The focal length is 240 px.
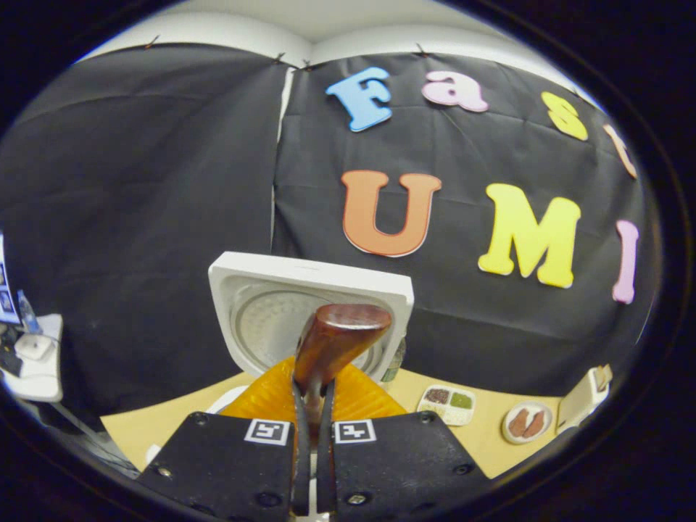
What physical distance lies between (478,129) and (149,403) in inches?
71.36

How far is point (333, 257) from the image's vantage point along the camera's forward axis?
0.750 m

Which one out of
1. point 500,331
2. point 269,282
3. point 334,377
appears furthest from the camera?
point 500,331

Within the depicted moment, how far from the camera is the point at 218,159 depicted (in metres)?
0.653

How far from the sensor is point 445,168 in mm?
620

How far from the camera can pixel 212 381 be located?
84.4cm

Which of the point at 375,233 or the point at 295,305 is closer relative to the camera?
the point at 295,305

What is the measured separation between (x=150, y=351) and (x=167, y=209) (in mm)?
663

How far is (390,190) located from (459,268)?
0.337 m

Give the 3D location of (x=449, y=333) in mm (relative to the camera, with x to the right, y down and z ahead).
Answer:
(325, 246, 643)

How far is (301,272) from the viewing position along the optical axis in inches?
8.44

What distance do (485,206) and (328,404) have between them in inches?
27.94

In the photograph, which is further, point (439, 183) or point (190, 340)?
point (190, 340)

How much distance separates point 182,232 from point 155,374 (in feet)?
2.374

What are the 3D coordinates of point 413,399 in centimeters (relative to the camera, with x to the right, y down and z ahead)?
(18.5, 39.1, 47.5)

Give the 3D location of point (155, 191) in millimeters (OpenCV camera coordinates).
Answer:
(-668, -296, 580)

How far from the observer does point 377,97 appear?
599 mm

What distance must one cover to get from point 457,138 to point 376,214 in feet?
1.333

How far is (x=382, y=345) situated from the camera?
236mm

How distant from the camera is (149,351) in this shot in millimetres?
614

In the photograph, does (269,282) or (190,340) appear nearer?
(269,282)

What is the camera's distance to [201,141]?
63.1 cm

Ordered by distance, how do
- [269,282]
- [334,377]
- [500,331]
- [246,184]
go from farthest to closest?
[246,184]
[500,331]
[269,282]
[334,377]
